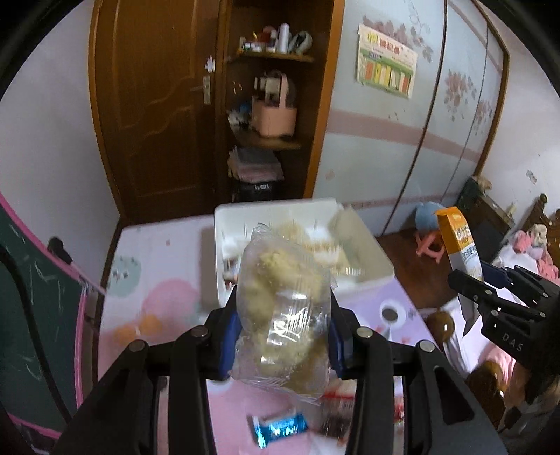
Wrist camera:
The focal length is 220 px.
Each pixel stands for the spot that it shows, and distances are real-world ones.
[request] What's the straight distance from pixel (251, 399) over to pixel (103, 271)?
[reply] About 130.8 centimeters.
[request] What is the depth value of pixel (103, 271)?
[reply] 101.8 centimeters.
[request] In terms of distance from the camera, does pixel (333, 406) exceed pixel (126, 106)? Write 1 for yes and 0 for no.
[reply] 0
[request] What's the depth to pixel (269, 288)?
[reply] 9.8 centimeters.
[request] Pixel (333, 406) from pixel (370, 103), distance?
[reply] Around 110.7 centimeters.
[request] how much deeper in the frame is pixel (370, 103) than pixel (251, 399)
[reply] The gap is 54.0 centimeters.
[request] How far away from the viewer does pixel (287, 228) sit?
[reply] Roughly 49.4 centimeters from the viewpoint.
